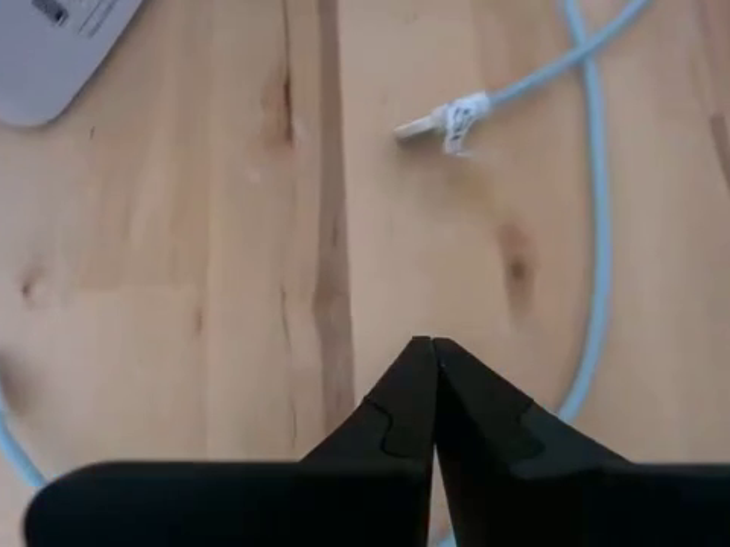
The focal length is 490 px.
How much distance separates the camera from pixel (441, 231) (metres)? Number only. 0.154
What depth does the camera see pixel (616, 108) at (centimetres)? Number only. 15.7
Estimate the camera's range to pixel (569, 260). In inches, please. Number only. 5.8
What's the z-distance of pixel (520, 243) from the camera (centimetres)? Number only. 15.0
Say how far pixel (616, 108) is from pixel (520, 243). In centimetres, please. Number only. 5.7
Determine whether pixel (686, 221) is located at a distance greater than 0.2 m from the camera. no
